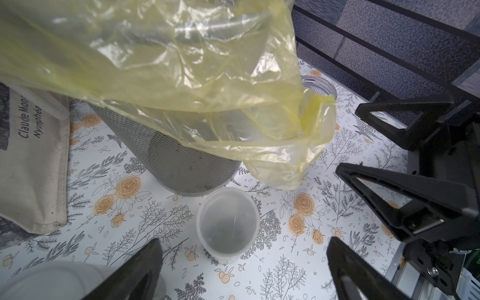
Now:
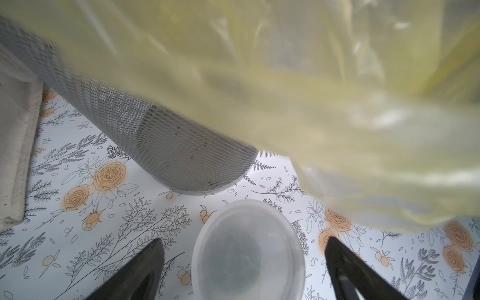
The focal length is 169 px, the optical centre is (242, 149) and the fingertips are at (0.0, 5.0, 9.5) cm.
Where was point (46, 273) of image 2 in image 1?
[88, 259]
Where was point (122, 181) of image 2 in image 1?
[138, 189]
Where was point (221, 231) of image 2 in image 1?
[210, 212]
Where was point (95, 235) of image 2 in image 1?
[121, 230]
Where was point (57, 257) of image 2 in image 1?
[95, 248]
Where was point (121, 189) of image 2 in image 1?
[138, 196]
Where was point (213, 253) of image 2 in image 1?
[207, 228]
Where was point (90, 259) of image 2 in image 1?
[119, 247]
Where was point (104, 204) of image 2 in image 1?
[125, 208]
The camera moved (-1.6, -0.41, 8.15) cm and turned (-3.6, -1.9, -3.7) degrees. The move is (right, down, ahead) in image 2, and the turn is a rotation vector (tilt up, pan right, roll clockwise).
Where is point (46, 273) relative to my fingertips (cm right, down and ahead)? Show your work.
In image 1: (88, 259)
Lens distortion: small
Corrected for the turn = (88, 259) rotated by (3.6, 1.9, 3.7) degrees = (97, 232)
Parallax in x = 97 - 46 = 51 px
Pixels from centre = 97 - 242 = -145 px
Depth = (focal length * move right - pixels from centre * move ahead) / parallax = (169 * (-1.6) - (-145) * 8.15) / 51 = (-270.4 - (-1181.75)) / 51 = 911.35 / 51 = 17.9 cm
Right of the camera ~ -20.8 cm
Down from the camera ~ 12.4 cm
Offset = (right, down, depth) - fingertips = (-20.8, 12.4, 17.9) - (0.0, 5.0, 9.5) = (-20.8, 7.4, 8.4) cm
If I closed now, would that point be between the fingertips? no
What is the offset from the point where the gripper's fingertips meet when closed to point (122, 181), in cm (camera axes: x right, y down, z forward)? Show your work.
In image 1: (138, 189)
Lens distortion: small
Corrected for the turn = (138, 189) rotated by (3.6, 1.9, 3.7) degrees = (145, 171)
Parallax in x = 145 - 122 = 23 px
Pixels from centre = 145 - 242 = -97 px
Depth = (focal length * move right - pixels from centre * move ahead) / parallax = (169 * (-1.6) - (-97) * 8.15) / 23 = (-270.4 - (-790.55)) / 23 = 520.15 / 23 = 22.6 cm
Right of the camera ~ -16.0 cm
Down from the camera ~ 4.0 cm
Offset = (right, down, depth) - fingertips = (-16.0, 4.0, 22.6) - (0.0, 5.0, 9.5) = (-16.0, -1.0, 13.1) cm
If I closed now, would that point be between the fingertips? no
